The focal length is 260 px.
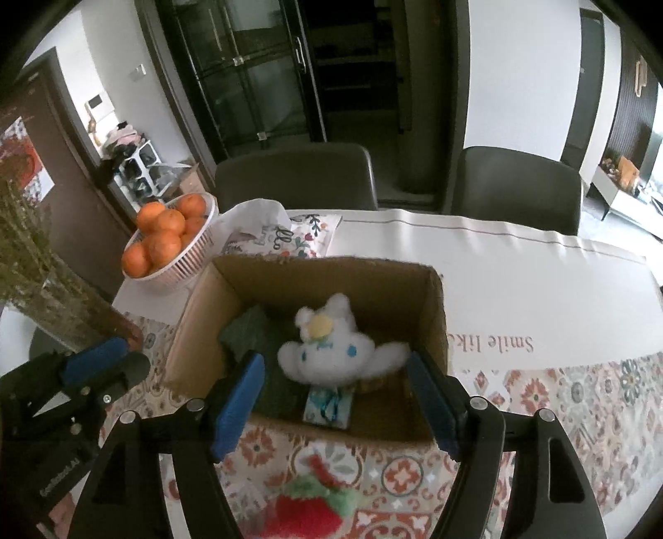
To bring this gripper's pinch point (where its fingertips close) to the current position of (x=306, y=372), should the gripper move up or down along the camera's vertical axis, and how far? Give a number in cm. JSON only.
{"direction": "down", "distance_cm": 4.9}

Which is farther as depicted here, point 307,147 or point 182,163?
point 182,163

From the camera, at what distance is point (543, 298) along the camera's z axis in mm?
321

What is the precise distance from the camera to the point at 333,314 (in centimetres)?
25.7

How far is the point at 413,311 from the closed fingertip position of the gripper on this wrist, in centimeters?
15.6

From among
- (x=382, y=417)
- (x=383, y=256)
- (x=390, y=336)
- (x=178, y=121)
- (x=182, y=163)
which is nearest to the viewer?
(x=382, y=417)

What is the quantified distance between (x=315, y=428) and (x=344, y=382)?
0.266ft

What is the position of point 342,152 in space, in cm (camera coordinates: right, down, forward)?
(1.3, -25.4, 44.1)

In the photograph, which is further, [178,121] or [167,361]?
[178,121]

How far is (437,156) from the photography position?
131.1 cm

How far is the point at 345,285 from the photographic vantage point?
247mm

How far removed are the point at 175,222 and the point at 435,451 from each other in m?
0.56

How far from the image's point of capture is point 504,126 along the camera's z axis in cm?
83.8

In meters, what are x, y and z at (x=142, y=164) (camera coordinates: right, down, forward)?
(-1.244, -0.782, 1.161)

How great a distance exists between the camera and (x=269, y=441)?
10.83 inches

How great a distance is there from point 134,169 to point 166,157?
0.24 meters

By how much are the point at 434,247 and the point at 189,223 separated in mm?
475

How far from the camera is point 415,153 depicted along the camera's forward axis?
1337 mm

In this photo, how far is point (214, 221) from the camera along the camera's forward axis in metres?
0.46

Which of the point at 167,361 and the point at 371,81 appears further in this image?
the point at 371,81

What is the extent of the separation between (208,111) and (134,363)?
162.0cm

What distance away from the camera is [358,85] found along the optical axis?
1.17 meters

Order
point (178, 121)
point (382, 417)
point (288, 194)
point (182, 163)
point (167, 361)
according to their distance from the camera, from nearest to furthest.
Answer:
point (167, 361) → point (382, 417) → point (288, 194) → point (178, 121) → point (182, 163)

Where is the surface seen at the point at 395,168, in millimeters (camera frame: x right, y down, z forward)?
(391, -761, 1502)

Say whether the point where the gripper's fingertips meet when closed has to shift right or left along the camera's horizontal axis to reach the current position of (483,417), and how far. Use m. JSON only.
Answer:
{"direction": "right", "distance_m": 0.047}

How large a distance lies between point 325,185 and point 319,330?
0.33m

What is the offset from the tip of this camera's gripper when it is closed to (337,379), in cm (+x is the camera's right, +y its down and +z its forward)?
(0.2, 5.3, 10.4)
